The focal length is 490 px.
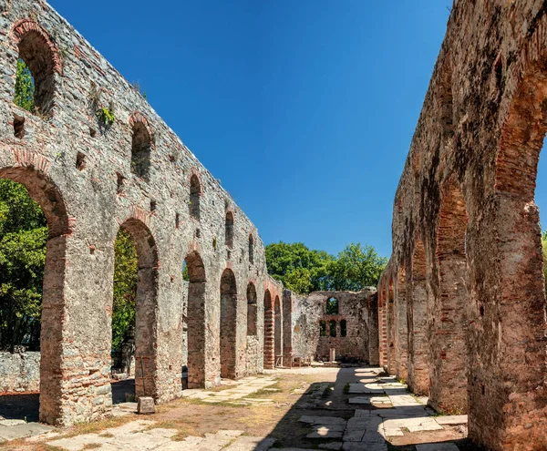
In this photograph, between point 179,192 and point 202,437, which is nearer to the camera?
point 202,437

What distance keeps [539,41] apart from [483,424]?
4416 millimetres

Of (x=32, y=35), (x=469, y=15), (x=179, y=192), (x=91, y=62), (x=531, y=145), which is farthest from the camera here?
(x=179, y=192)

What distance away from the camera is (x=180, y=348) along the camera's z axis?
1322cm

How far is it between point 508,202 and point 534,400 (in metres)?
2.24

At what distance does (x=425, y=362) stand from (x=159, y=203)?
313 inches

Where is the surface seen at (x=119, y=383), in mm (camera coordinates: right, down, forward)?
(-5583, 5732, 17750)

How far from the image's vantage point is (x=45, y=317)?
8.78 metres

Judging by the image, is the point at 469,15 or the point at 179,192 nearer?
the point at 469,15

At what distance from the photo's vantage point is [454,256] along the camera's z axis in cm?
951

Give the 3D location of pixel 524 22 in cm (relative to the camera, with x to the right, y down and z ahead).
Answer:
(251, -203, 488)

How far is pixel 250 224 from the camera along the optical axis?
22.2 metres

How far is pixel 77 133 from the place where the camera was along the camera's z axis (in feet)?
31.0

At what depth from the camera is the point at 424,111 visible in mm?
11375

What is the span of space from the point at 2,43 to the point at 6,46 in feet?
0.29

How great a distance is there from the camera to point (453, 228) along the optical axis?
938 centimetres

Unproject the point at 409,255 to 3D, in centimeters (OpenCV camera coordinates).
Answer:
(370, 82, 1324)

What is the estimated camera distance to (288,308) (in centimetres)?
3023

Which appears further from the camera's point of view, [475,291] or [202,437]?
[202,437]

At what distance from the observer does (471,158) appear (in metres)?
6.89

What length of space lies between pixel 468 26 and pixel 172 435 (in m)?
8.00

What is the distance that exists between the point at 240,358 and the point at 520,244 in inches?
586

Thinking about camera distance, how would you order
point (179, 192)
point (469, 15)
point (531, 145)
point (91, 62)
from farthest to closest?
point (179, 192) > point (91, 62) > point (469, 15) > point (531, 145)
